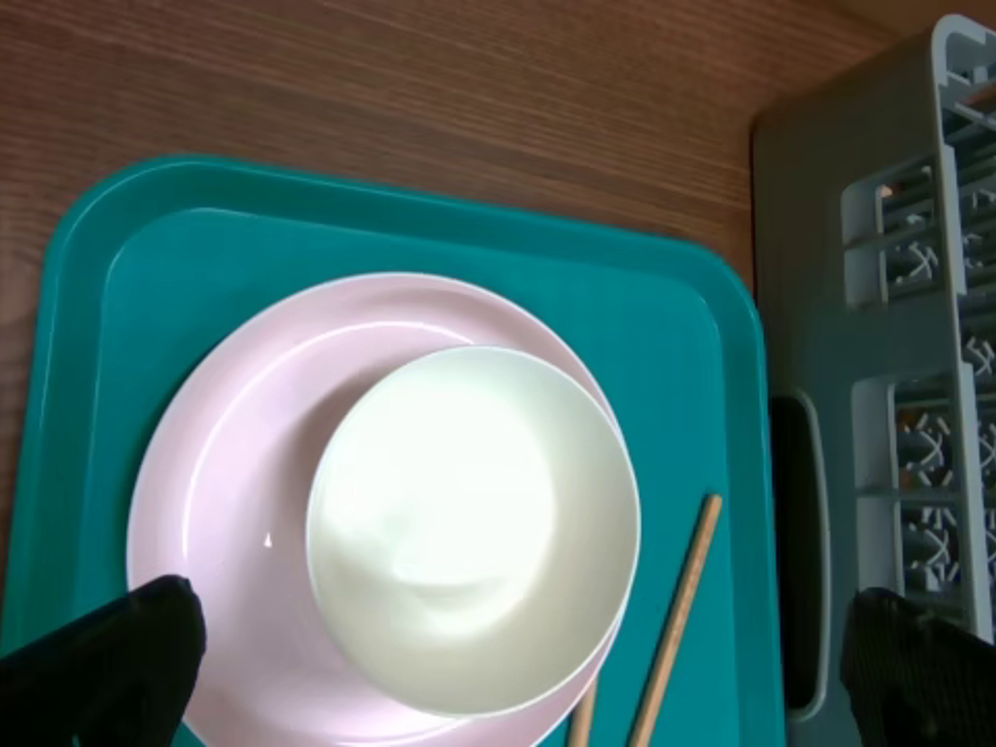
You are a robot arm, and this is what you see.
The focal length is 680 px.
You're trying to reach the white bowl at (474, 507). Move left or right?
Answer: Left
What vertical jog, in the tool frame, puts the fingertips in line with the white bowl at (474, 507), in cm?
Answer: Down 9.3 cm
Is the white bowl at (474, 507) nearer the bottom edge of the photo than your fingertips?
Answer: No
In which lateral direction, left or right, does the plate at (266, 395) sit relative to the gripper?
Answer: Left
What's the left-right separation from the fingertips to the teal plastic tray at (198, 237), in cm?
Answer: Left 11.8 cm
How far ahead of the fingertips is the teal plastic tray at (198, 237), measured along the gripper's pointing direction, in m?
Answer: 0.169 m
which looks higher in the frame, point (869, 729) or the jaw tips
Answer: The jaw tips
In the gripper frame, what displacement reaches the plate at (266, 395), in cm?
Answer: Left 9.0 cm, then down 3.8 cm, then forward 13.8 cm
